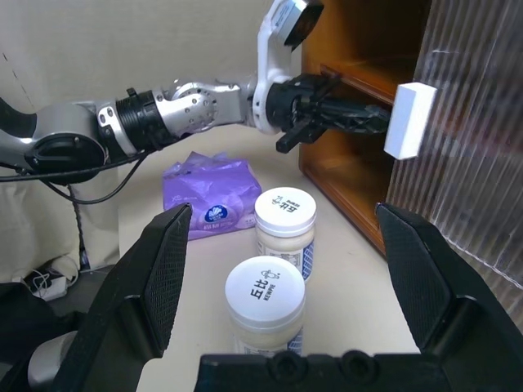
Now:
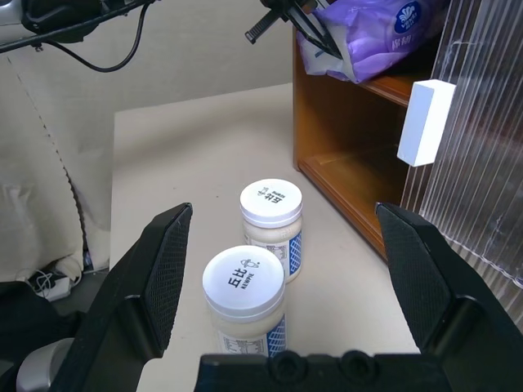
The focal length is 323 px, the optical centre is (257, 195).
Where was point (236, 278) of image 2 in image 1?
[258, 290]
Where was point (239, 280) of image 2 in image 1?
[261, 291]
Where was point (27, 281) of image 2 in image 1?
[23, 281]
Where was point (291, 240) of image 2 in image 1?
[305, 248]
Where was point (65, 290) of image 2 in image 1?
[62, 289]
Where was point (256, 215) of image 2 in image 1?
[271, 224]
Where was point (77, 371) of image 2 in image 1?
on the gripper
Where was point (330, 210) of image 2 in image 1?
[337, 215]
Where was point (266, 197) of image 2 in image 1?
[281, 206]
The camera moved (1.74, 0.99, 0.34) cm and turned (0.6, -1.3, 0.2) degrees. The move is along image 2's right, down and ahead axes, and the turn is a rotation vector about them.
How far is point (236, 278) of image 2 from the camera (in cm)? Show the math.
Same point in image 1: (258, 290)
Lens distortion: small
With the camera's turn undone = (258, 290) rotated by (-0.6, 1.3, -0.2) degrees = (266, 294)
Disparity in x = 266 - 236 = 30 px
Pixels from centre = 266 - 257 = 9 px
Depth = (focal length · move right - pixels from centre · move ahead) / disparity = (323 · 1.74 - 9 · 0.34) / 30 = (562.02 - 3.06) / 30 = 558.96 / 30 = 18.6 cm
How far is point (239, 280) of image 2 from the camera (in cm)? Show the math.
Same point in image 1: (261, 291)
Lens distortion: small
With the camera's turn undone = (261, 291) rotated by (-0.6, 1.3, -0.2) degrees = (269, 295)
Disparity in x = 269 - 239 = 30 px
Pixels from centre = 269 - 257 = 12 px
Depth = (focal length · move right - pixels from centre · move ahead) / disparity = (323 · 1.74 - 12 · 0.34) / 30 = (562.02 - 4.08) / 30 = 557.94 / 30 = 18.6 cm
